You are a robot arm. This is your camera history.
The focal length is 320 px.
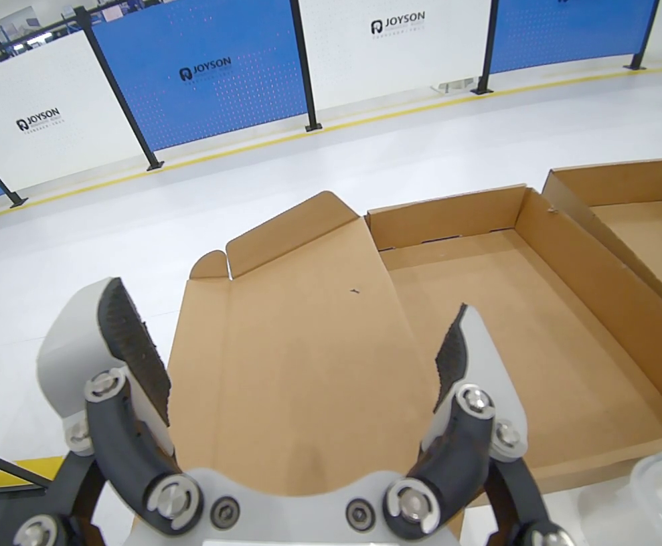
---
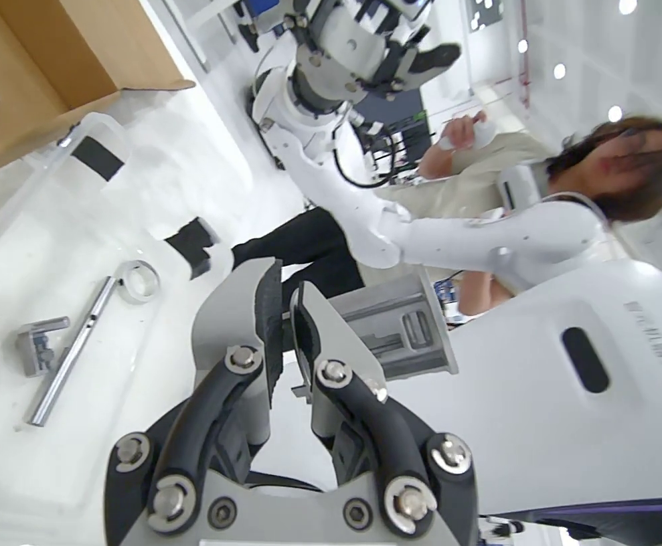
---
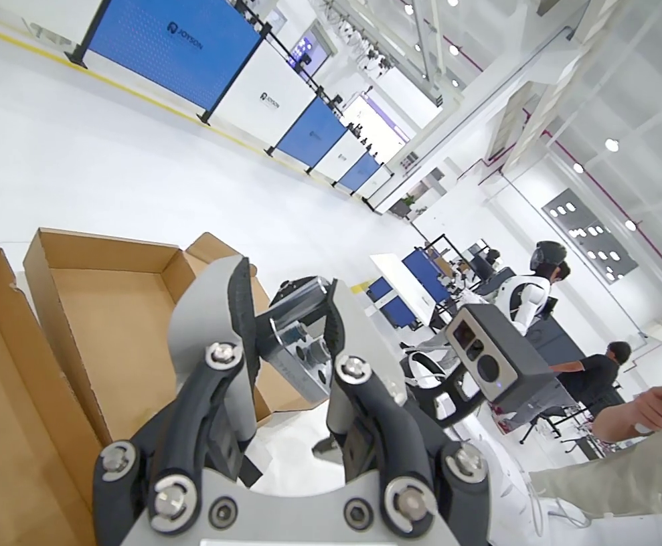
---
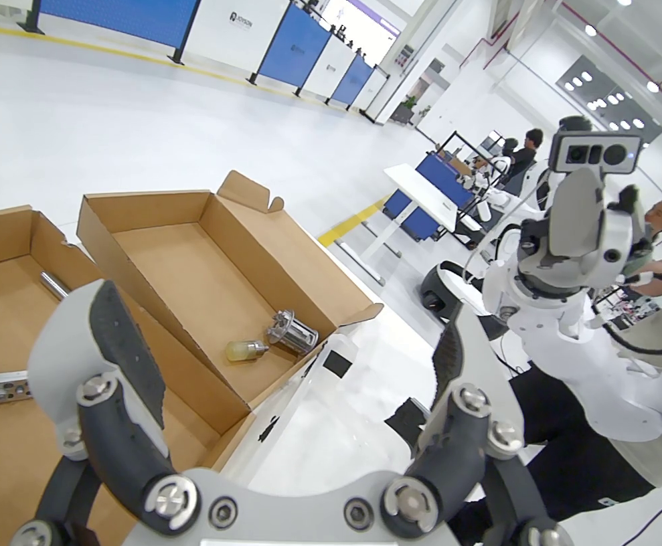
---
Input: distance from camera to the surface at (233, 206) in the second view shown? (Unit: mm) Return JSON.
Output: {"answer_mm": 608}
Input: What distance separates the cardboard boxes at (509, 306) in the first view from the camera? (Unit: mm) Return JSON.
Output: {"answer_mm": 372}
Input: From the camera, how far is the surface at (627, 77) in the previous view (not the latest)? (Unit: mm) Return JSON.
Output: {"answer_mm": 4549}
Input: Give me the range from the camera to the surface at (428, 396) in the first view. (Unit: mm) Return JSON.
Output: {"answer_mm": 238}
